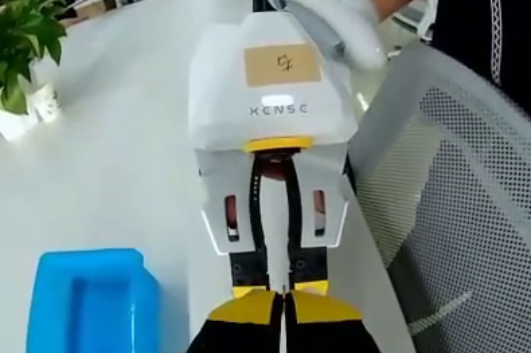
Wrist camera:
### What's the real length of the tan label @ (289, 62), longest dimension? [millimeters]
about 24 millimeters

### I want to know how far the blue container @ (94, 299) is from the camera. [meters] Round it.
about 0.21 meters

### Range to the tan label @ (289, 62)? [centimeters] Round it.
about 9 centimeters

